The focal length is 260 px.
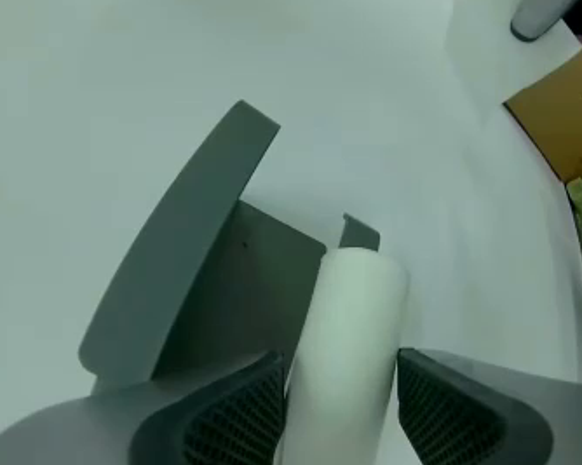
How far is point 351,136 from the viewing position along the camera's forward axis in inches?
10.47

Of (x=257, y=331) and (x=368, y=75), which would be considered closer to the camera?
(x=257, y=331)

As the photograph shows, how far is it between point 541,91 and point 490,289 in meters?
0.767

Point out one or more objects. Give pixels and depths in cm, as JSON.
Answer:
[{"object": "thin old roll", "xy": [342, 366], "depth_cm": 8.7}]

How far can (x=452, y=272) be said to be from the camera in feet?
0.902

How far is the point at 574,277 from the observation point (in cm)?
52.3

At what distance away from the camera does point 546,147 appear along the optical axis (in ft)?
2.177

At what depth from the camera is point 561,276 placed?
1.520ft

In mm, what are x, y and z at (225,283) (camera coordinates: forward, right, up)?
(168, -42, -32)

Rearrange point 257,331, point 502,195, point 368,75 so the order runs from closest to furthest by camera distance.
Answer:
point 257,331 < point 368,75 < point 502,195

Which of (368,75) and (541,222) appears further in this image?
(541,222)

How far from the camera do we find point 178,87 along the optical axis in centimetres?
20.2

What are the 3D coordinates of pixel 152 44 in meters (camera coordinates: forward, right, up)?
(0.203, -0.134, 0.168)

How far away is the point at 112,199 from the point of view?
163 mm

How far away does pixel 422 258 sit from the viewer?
0.259 meters

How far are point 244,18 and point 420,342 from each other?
0.405 m

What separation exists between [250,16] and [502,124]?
70.4 cm

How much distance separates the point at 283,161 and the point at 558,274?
73.2 centimetres
